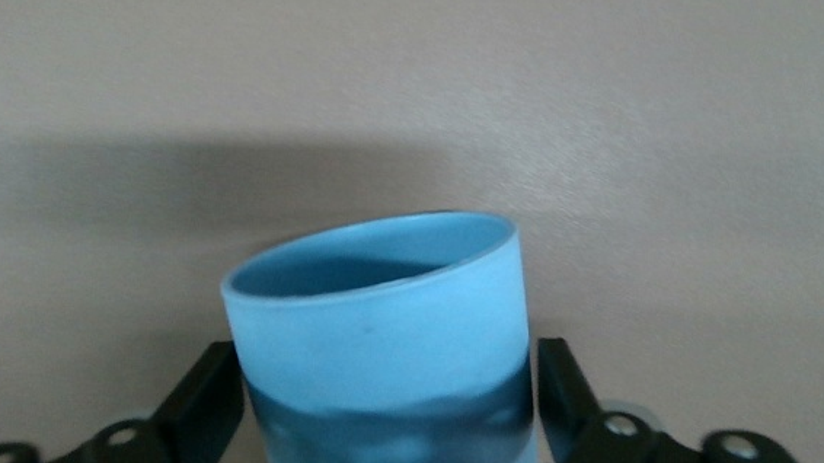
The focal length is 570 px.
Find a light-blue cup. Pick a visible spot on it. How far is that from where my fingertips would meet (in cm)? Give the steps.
Where the fingertips would meet: at (390, 355), depth ≈ 16.4 cm
Light-blue cup: at (380, 331), depth ≈ 11.7 cm
Forward = object depth - fingertip depth = 11.7 - 16.4 = -4.7 cm
Right of the fingertips ≈ 0.1 cm
Down from the fingertips ≈ -2.2 cm
Straight-line distance = √(forward² + right² + down²) = √((-4.7)² + 0.1² + (-2.2)²) = 5.2 cm
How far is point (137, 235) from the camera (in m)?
0.18
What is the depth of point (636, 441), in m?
0.10
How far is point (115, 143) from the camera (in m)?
0.18
